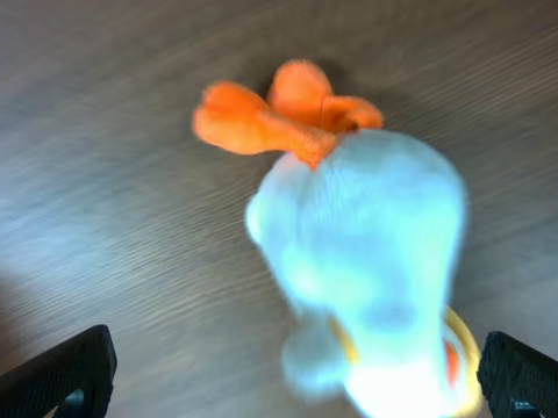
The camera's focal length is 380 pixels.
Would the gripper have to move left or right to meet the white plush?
Right for the white plush.
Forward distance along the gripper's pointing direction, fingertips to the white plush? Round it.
I'd say 4 centimetres.
